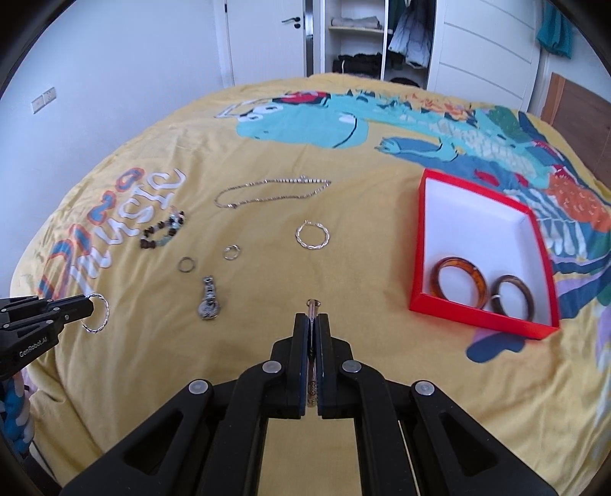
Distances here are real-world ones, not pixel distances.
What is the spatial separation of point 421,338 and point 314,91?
0.824m

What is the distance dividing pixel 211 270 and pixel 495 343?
32.1cm

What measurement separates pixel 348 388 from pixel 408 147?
1.567ft

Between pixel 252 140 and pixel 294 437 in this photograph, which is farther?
pixel 252 140

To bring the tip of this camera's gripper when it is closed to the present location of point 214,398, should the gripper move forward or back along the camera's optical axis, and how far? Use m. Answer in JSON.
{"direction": "back", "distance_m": 0.071}

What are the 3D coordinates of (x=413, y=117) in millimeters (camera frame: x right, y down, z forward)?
(300, -418, 548)

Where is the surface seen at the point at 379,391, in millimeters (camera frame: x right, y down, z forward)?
(20, 39, 60)

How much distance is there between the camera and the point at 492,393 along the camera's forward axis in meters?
0.148

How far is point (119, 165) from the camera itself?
45.9cm

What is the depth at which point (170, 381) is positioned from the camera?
0.557 ft

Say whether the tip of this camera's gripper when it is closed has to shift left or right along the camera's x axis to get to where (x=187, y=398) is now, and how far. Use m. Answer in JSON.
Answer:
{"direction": "left", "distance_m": 0.037}

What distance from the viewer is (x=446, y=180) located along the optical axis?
289 millimetres

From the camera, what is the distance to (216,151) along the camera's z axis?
1.375ft

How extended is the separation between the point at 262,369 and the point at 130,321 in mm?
228

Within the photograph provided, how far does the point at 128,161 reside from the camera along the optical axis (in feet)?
1.509

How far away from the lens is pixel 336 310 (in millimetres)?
218

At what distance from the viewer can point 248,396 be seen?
5.7cm

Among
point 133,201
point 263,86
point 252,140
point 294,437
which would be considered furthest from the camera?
point 263,86

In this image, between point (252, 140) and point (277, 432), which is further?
point (252, 140)

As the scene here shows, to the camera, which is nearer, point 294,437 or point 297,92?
point 294,437

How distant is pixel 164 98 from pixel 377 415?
7.008ft

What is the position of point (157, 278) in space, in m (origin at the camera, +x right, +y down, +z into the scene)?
(-0.185, 0.022, 0.239)

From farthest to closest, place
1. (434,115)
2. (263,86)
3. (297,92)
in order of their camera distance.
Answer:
(263,86) > (297,92) > (434,115)

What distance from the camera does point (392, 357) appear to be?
18.6 centimetres

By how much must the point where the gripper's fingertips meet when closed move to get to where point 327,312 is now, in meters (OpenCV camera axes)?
(0.014, 0.012, 0.088)

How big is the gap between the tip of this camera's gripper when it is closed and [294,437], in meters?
0.106

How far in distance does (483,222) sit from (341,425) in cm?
32.6
